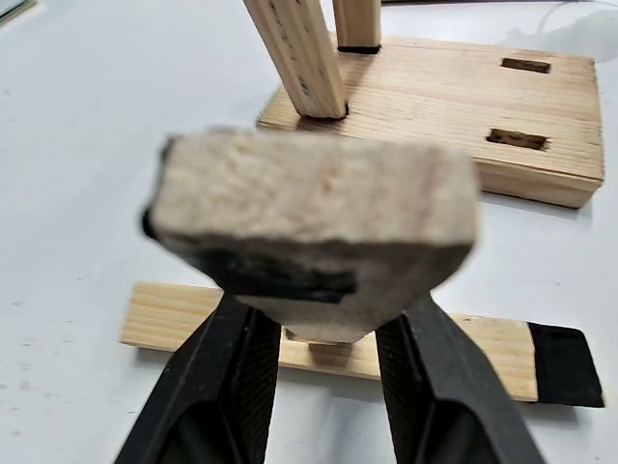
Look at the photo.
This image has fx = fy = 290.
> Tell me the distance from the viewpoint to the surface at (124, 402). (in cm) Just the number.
15.7
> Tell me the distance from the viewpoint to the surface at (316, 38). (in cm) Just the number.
16.9
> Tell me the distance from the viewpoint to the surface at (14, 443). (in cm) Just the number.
15.1
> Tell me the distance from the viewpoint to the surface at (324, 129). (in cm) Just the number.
21.6
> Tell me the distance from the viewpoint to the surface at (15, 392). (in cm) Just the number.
16.5
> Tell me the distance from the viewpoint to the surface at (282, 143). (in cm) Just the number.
4.2
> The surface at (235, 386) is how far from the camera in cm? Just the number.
5.7
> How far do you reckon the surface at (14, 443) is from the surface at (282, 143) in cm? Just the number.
22.5
